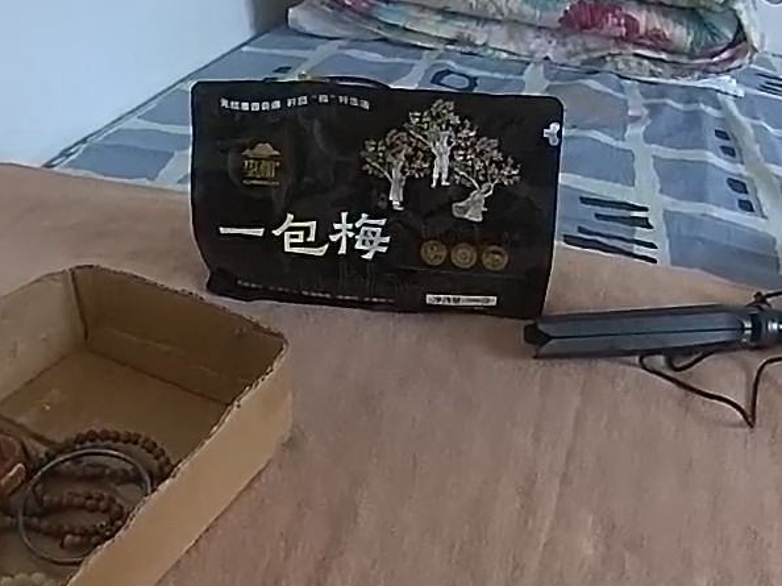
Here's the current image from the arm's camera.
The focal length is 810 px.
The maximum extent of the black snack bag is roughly 0.233 metres.
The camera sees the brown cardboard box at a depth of 0.502 metres.
